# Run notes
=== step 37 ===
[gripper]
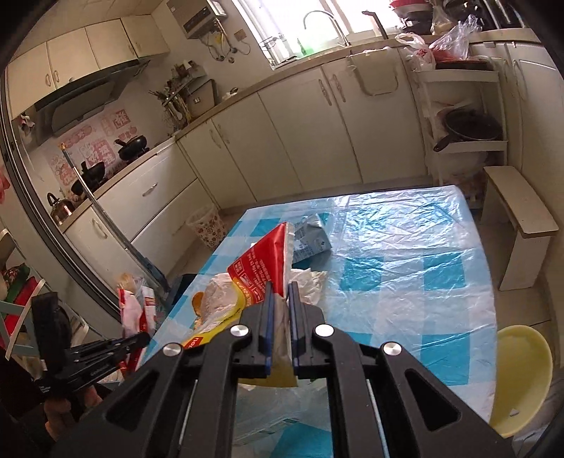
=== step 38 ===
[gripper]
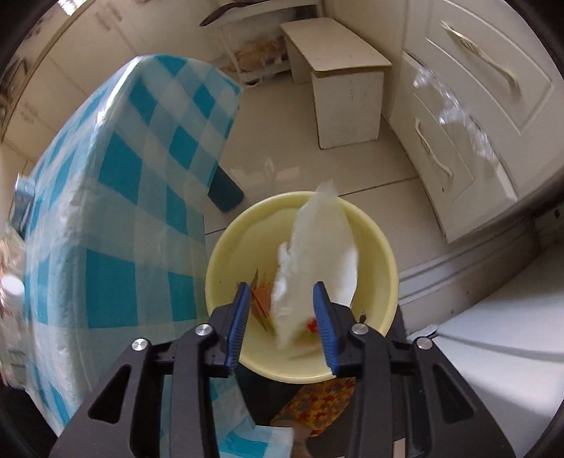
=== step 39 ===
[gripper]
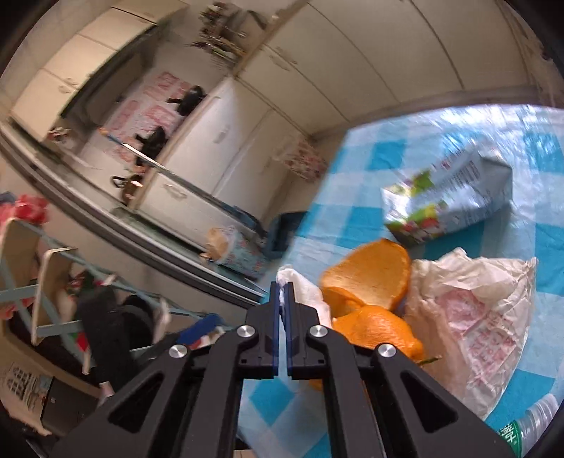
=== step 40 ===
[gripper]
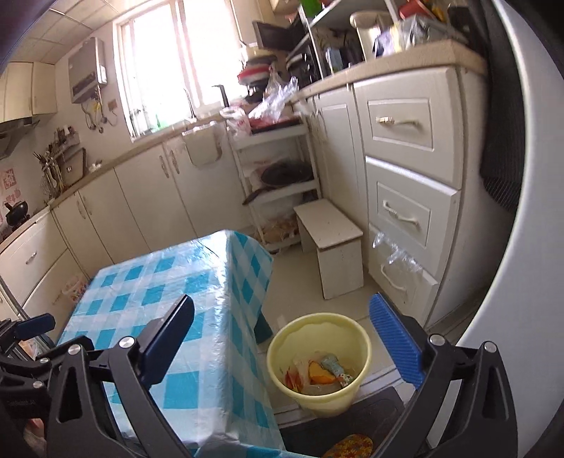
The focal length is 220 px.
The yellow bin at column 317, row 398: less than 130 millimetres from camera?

nope

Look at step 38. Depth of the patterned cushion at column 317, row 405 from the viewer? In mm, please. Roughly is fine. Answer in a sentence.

The depth is 315 millimetres.

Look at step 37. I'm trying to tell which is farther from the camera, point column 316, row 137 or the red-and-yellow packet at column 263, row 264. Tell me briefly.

Point column 316, row 137, I'd say.

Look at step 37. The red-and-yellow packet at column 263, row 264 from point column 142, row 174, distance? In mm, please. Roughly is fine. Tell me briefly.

About 1358 millimetres.

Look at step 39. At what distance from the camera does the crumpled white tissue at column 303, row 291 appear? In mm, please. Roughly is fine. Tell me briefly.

Around 135 millimetres.

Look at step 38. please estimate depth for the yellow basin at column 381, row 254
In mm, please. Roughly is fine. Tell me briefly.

Roughly 217 millimetres from the viewpoint.

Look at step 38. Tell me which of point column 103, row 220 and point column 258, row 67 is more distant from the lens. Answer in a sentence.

Point column 258, row 67 is farther.

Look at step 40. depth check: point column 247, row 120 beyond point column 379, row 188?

yep

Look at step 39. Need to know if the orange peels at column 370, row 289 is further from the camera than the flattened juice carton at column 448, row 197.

yep

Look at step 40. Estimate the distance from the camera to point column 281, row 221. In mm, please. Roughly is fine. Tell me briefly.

Looks like 1111 millimetres.

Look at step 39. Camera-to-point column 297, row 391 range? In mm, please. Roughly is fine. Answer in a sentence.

Its depth is about 184 millimetres.

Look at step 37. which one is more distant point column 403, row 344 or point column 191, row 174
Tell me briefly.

Point column 191, row 174, by depth.

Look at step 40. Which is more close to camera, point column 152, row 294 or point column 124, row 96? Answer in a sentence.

Point column 152, row 294 is nearer the lens.

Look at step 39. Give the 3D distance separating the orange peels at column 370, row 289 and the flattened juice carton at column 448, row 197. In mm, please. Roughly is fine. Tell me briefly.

About 101 millimetres, straight-line.

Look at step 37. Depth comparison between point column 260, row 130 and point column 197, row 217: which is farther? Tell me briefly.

point column 197, row 217

